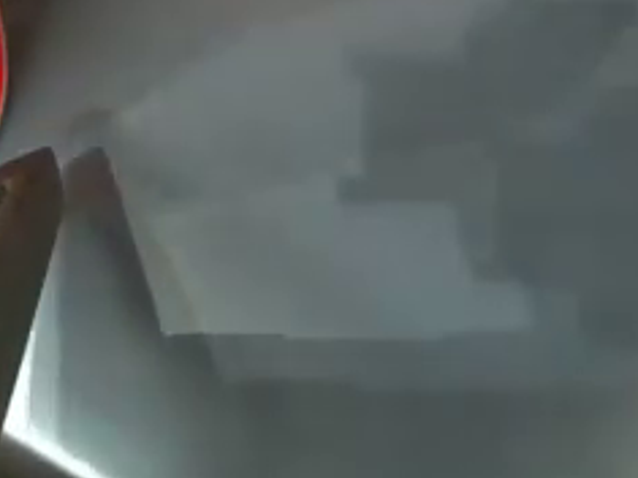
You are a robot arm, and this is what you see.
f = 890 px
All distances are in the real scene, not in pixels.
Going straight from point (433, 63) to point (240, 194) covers 3.9 centimeters.
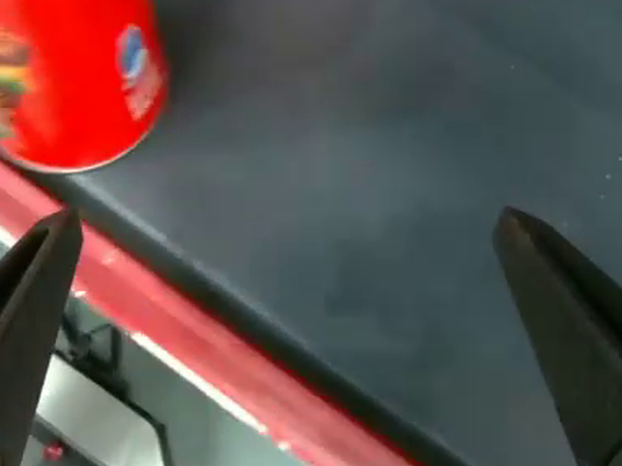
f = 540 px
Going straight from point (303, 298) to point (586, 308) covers 9.4 centimeters.
